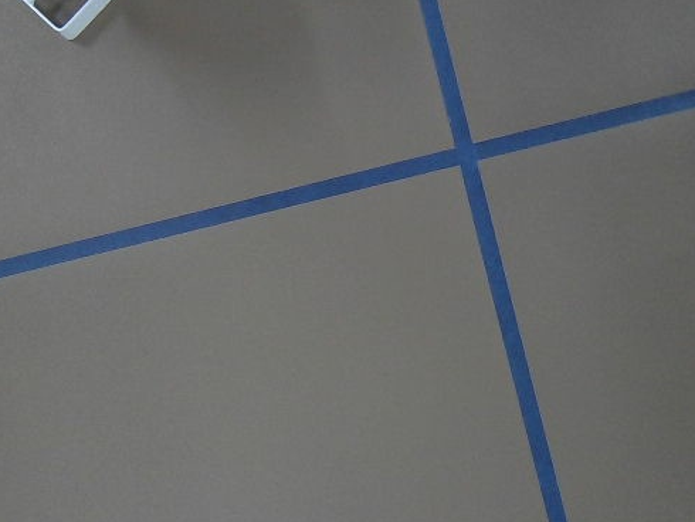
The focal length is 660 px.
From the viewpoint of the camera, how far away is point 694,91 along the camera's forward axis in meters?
0.365

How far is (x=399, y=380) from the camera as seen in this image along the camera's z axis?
14.34 inches

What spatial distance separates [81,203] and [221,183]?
0.081 metres

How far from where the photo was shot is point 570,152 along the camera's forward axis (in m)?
0.366

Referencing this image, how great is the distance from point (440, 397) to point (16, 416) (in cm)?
24.0

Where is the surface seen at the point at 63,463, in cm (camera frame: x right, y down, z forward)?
(-16.1, 11.5, 36.8)

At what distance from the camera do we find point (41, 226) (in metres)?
0.372

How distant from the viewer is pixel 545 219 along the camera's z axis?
36.5cm

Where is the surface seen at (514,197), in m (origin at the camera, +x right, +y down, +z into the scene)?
(0.092, -0.035, 0.366)

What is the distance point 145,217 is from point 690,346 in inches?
12.15

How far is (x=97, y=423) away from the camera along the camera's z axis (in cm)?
36.8

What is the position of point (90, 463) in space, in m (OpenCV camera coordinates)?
(-0.146, 0.114, 0.367)

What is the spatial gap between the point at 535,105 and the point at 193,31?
0.195 m

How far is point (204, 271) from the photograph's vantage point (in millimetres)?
369

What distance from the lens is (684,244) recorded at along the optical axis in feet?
1.190

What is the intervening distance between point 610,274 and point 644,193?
4.8cm

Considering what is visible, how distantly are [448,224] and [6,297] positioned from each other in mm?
253

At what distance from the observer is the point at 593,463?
360 millimetres
